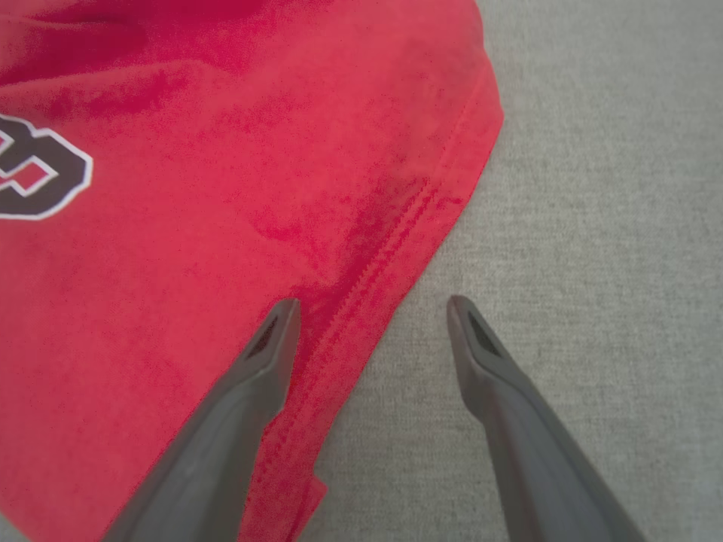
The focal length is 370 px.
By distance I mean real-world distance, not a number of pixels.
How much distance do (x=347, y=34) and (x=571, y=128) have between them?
9.9cm

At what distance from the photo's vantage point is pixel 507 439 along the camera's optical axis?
0.067m

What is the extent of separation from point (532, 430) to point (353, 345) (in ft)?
0.230

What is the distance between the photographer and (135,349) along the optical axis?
0.127 m

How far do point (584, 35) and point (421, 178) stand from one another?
0.122 m

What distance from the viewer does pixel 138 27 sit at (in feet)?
0.563

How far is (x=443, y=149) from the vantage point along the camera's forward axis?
0.143 meters

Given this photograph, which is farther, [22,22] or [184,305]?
[22,22]

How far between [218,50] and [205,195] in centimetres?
7.1

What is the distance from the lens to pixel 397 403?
0.392 ft

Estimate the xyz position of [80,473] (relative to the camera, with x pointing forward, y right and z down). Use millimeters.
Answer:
(112, -87, 63)

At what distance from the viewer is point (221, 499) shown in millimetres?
61

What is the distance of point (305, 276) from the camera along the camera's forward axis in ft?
0.421

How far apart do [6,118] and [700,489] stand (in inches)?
11.80

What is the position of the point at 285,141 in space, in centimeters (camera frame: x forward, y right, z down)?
(14.8, -2.9, -4.9)

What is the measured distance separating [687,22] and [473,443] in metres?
0.233

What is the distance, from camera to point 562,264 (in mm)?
130

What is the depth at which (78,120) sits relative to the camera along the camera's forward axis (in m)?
0.166

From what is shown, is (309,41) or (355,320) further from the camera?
(309,41)

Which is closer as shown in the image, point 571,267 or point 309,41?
point 571,267

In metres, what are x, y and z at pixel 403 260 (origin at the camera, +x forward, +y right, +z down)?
(0.134, 0.015, -0.004)
